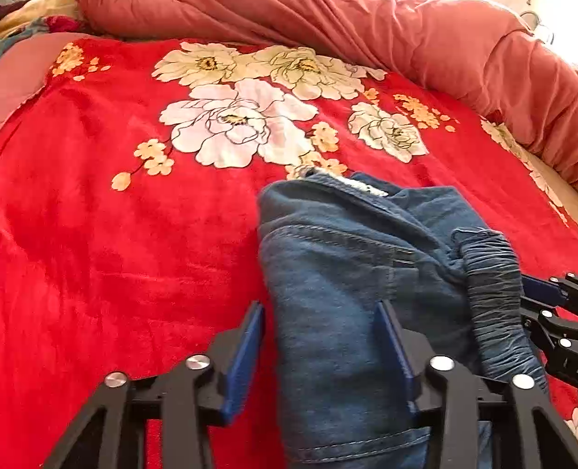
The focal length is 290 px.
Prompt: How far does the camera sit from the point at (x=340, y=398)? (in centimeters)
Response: 9.0 cm

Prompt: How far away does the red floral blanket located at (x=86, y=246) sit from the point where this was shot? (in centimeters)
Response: 15.4 cm

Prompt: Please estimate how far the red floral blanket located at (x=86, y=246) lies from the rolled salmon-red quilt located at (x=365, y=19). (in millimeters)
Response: 503 mm

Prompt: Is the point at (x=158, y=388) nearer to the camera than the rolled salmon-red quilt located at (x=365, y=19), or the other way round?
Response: The point at (x=158, y=388)

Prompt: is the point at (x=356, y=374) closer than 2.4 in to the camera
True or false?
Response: False

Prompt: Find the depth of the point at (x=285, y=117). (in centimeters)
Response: 27.5 cm

